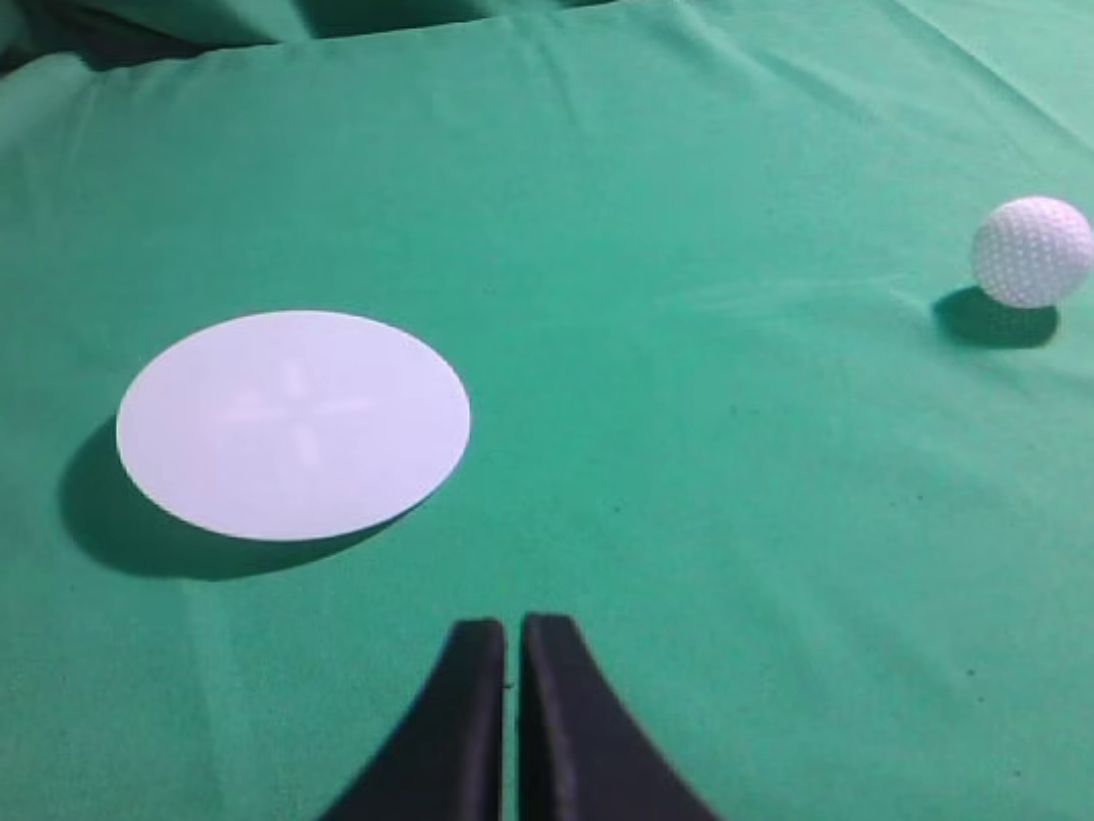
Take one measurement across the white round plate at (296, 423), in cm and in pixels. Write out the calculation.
True size ≈ 11.6 cm
Edge pixels: (117, 425), (468, 425)
Apparent size = 468 - 117 = 351 px
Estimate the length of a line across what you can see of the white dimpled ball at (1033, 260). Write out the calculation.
True size ≈ 3.9 cm
Edge pixels: (1033, 197), (1033, 307)
Apparent size = 307 - 197 = 110 px
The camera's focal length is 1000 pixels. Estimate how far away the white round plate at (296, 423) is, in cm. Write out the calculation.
Depth = focal length · true size / apparent size = 1000 · 11.6 / 351 = 33.0 cm
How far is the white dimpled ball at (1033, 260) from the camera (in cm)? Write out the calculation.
Depth = focal length · true size / apparent size = 1000 · 3.9 / 110 = 35.5 cm
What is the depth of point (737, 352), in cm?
36.7
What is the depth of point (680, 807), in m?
0.078
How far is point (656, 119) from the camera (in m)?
0.526
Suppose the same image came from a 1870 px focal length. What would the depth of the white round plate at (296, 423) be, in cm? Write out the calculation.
Depth = focal length · true size / apparent size = 1870 · 11.6 / 351 = 61.8 cm
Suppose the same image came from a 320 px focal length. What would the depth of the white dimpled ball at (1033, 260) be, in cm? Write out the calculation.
Depth = focal length · true size / apparent size = 320 · 3.9 / 110 = 11.3 cm
